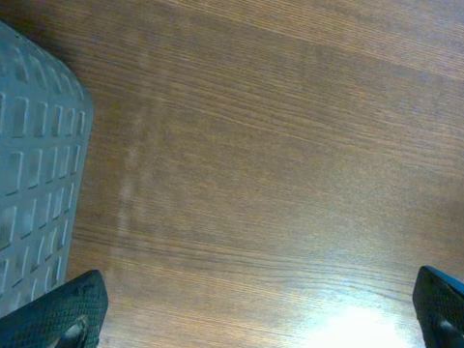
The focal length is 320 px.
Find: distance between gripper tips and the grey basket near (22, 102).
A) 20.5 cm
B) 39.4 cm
A
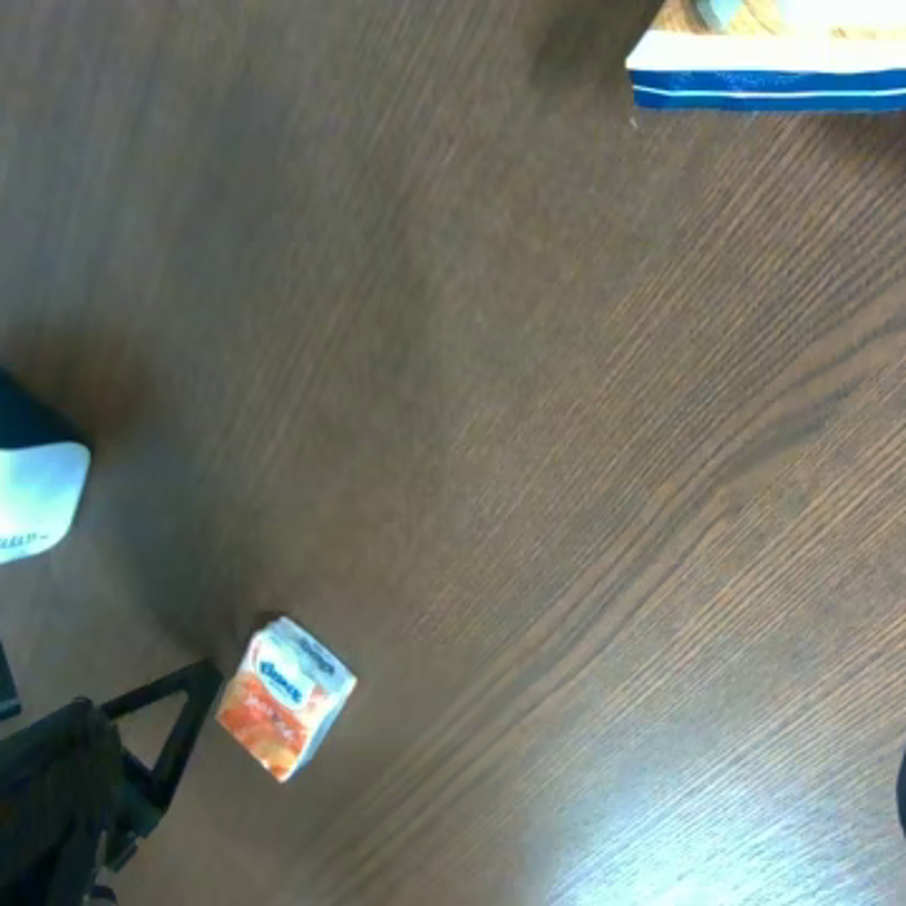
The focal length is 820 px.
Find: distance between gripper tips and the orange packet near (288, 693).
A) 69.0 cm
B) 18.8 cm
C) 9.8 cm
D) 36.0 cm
D
